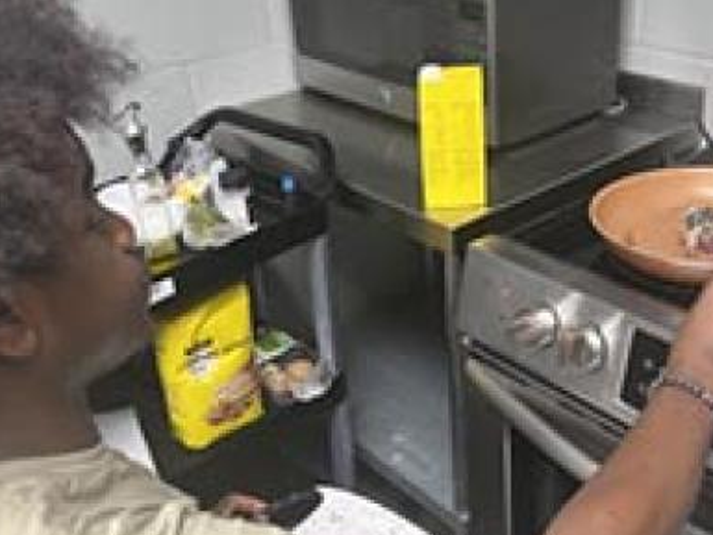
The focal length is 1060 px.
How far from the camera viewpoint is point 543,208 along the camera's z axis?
124 centimetres

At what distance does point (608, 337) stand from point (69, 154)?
0.49 metres

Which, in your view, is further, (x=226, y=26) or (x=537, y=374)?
(x=226, y=26)

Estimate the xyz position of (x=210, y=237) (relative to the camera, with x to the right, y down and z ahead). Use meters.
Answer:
(-0.17, -0.03, 1.21)

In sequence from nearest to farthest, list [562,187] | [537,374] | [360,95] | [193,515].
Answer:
[193,515], [537,374], [562,187], [360,95]

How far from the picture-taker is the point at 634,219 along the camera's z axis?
3.56 ft

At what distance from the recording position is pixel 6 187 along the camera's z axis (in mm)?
594

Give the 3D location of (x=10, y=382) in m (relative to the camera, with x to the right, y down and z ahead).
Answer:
(-0.22, 0.07, 0.67)

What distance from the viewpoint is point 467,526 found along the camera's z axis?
1260 mm

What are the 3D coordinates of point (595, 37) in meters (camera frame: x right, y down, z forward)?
(0.32, -0.30, 1.39)

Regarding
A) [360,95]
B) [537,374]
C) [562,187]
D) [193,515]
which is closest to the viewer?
[193,515]

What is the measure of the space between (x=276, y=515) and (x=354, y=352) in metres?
0.60

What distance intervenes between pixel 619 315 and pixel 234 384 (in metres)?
0.53

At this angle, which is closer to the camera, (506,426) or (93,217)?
(93,217)

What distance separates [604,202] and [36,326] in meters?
0.64

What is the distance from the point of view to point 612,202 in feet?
3.60

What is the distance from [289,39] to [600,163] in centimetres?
55

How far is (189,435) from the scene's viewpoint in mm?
1255

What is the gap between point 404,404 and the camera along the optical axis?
1.60 m

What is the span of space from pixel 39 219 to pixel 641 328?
50cm

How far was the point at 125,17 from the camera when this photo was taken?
143 cm

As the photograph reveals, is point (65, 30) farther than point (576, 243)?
No

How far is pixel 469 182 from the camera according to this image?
3.96 feet
